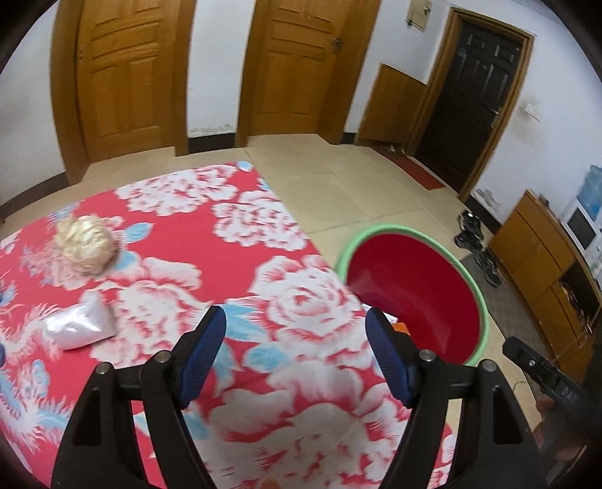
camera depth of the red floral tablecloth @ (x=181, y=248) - 21 centimetres
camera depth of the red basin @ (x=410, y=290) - 41 centimetres
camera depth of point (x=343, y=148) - 194 centimetres
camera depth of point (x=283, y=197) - 125 centimetres
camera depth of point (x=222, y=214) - 26 centimetres
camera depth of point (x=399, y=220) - 132 centimetres
